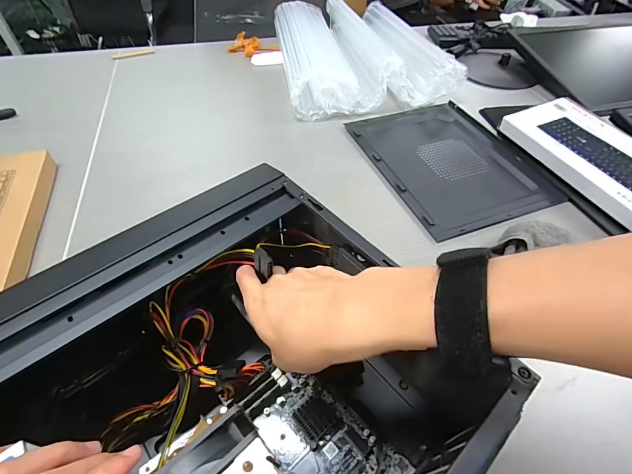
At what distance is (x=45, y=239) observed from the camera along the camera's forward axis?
0.485 meters

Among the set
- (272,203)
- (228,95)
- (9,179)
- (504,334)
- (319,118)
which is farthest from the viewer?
(228,95)

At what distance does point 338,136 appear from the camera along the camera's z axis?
686 mm

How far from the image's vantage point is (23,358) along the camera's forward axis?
0.217 meters

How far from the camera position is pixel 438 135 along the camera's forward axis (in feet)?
2.305

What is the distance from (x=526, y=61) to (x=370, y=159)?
573 mm

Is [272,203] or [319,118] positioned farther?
[319,118]

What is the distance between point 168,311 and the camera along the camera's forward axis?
31.9 cm

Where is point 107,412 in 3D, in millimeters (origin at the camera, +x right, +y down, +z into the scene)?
(-211, 178, 335)

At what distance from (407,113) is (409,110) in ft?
0.034

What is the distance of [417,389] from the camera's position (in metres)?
0.349

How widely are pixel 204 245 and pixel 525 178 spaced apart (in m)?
0.580

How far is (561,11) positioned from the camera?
4.405 feet

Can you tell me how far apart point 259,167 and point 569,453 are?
422 mm

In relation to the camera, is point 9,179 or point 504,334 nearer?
point 504,334

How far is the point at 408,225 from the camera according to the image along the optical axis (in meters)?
0.535

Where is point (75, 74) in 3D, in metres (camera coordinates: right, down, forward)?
(-0.788, -0.534, 1.101)

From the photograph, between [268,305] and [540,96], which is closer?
[268,305]

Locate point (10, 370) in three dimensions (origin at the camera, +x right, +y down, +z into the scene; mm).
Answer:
(-196, 86, 212)

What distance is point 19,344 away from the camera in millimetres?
221

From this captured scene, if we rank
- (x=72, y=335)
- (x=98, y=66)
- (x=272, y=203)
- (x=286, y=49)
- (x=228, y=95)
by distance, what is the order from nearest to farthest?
1. (x=72, y=335)
2. (x=272, y=203)
3. (x=286, y=49)
4. (x=228, y=95)
5. (x=98, y=66)

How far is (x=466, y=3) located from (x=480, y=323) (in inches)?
69.80

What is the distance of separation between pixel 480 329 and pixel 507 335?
0.011m
